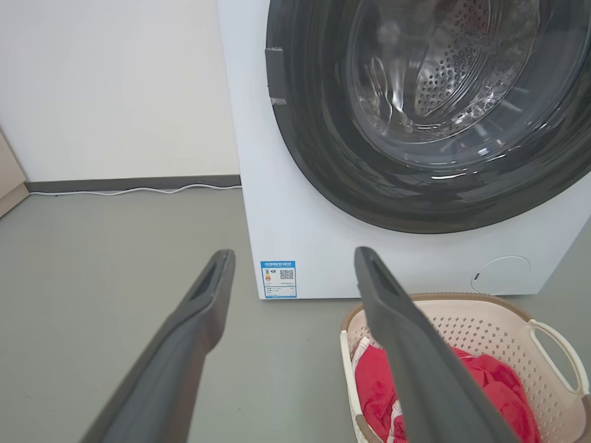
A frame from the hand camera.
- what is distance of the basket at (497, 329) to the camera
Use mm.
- 470 millimetres
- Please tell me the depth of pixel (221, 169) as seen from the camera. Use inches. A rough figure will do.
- 39 inches
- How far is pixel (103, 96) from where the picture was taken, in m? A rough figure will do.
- 0.87 metres
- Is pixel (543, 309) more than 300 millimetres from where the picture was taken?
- yes
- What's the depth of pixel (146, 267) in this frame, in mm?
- 730 millimetres
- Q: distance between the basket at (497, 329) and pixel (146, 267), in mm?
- 726 millimetres
